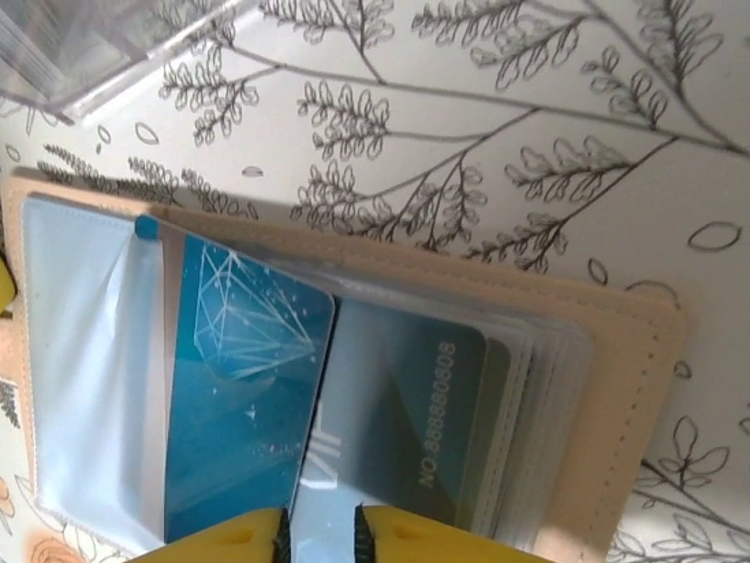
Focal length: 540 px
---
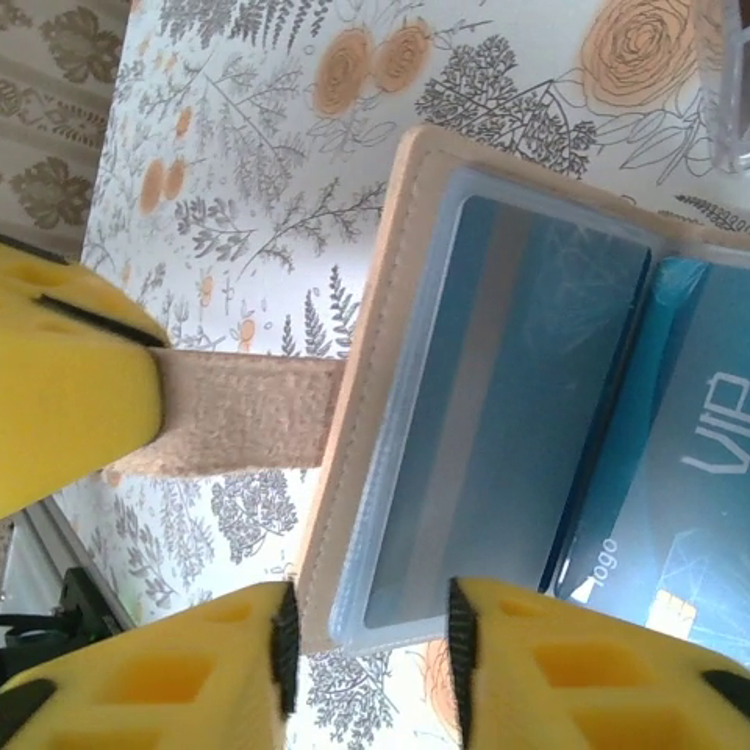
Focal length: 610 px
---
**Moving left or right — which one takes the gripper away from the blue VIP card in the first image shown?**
Right

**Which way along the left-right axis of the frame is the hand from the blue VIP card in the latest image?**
Left

